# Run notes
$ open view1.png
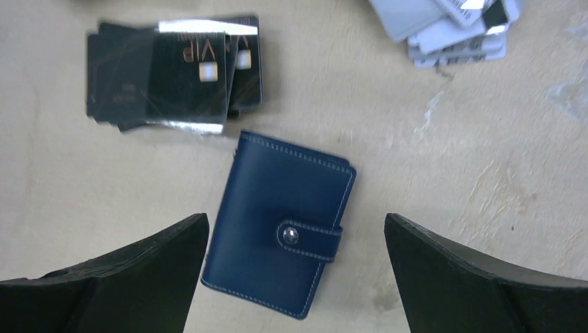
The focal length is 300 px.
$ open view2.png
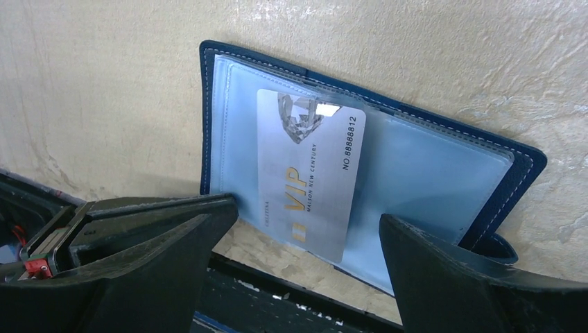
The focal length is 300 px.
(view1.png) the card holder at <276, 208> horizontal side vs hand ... left
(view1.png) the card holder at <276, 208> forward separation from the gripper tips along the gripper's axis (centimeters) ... 3.1
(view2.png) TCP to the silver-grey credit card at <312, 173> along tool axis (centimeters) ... 1.6
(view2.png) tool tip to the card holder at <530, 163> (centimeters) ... 10.1
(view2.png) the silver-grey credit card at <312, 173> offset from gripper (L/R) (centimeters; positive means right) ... 0.8
